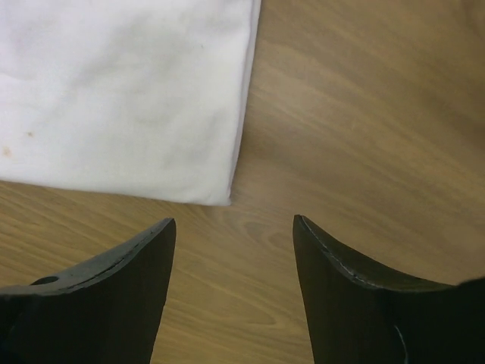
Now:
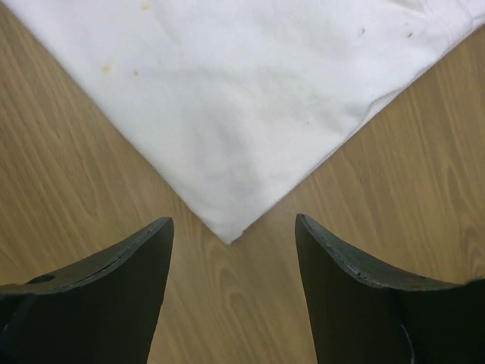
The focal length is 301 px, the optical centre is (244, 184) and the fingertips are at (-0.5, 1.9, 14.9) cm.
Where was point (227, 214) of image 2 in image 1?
[205, 182]
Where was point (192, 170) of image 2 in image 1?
[143, 172]
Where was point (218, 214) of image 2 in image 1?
[199, 188]
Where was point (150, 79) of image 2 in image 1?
[44, 129]
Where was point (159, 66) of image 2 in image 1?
[40, 110]
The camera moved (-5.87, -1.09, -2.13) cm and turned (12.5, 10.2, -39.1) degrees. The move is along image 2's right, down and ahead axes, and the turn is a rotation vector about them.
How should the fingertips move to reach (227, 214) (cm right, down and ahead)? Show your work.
In image 1: (205, 182)
Lens distortion: small
With the camera's turn undone = (205, 182) rotated by (-12.5, -10.2, 39.1) degrees = (140, 201)
Disparity in x = 140 − 227 = -87 px
Pixels from centre = 140 − 244 = -104 px
Depth = (focal length × move right − pixels from centre × move ahead) / disparity = (301 × (-5.87) − (-104) × (-2.13)) / (-87) = (-1766.87 − 221.52) / (-87) = -1988.39 / (-87) = 22.9 cm
Right of the camera = (x − centre x) × depth / focal length = (227 − 244) × 22.9 / 301 = -1.3 cm
Down from the camera = (y − centre y) × depth / focal length = (214 − 184) × 22.9 / 301 = 2.3 cm
From the fingertips = (right, down, depth) − fingertips = (-1.3, 2.3, 22.9) − (-0.5, 1.9, 14.9) = (-0.8, 0.4, 8.0) cm
Would the fingertips close on that exact spot? no
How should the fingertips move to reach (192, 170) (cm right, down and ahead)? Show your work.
In image 1: (143, 172)
Lens distortion: small
With the camera's turn undone = (143, 172) rotated by (-12.5, -10.2, 39.1) degrees = (95, 151)
Disparity in x = 95 − 192 = -97 px
Pixels from centre = 95 − 244 = -149 px
Depth = (focal length × move right − pixels from centre × move ahead) / disparity = (301 × (-5.87) − (-149) × (-2.13)) / (-97) = (-1766.87 − 317.37) / (-97) = -2084.24 / (-97) = 21.5 cm
Right of the camera = (x − centre x) × depth / focal length = (192 − 244) × 21.5 / 301 = -3.7 cm
Down from the camera = (y − centre y) × depth / focal length = (170 − 184) × 21.5 / 301 = -1.0 cm
From the fingertips = (right, down, depth) − fingertips = (-3.7, -1.0, 21.5) − (-0.5, 1.9, 14.9) = (-3.2, -2.9, 6.6) cm
Would the fingertips close on that exact spot? no
